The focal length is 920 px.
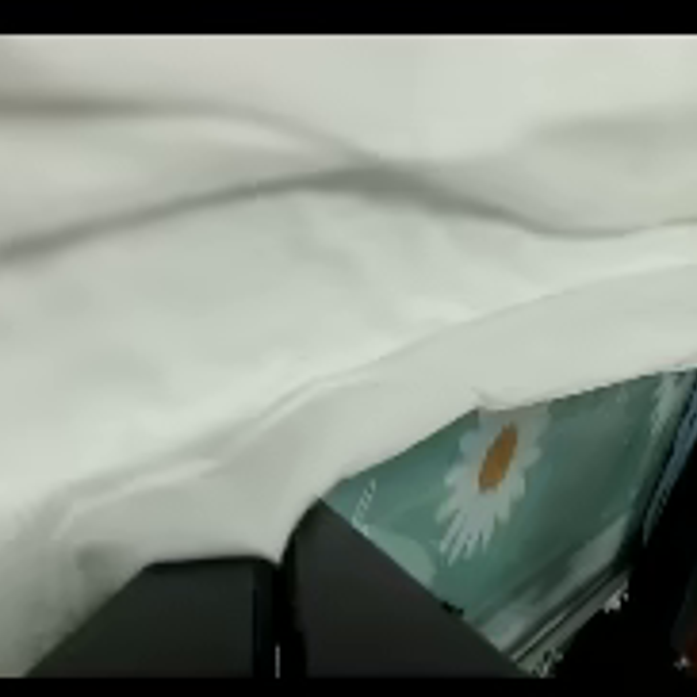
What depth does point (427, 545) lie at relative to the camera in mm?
485

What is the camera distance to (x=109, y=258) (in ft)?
0.791

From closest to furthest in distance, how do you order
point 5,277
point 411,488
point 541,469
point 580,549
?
point 5,277 → point 411,488 → point 541,469 → point 580,549

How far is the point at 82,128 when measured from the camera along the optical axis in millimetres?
220

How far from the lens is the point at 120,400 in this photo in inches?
10.08

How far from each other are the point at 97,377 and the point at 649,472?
0.657 metres

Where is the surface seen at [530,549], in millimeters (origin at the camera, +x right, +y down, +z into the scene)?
(122, 136, 627)

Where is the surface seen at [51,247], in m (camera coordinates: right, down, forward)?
(-0.074, -0.025, 0.226)

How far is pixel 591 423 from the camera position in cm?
62.9

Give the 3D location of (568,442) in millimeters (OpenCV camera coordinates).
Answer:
(142, 61, 603)

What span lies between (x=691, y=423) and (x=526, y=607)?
0.904 feet

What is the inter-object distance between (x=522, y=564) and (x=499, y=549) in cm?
5.8

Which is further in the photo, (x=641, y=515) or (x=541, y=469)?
(x=641, y=515)

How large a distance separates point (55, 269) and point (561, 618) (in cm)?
61.2

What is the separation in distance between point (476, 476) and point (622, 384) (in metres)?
0.192

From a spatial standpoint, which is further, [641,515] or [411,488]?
[641,515]

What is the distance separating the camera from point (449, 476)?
1.567 feet

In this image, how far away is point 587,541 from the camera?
735 mm

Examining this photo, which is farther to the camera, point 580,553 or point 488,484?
point 580,553

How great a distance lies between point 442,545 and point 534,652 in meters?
0.260

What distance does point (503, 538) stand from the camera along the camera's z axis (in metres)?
0.574

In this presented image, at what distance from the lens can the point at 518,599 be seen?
648mm

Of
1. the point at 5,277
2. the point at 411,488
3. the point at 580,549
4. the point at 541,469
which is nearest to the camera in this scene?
the point at 5,277
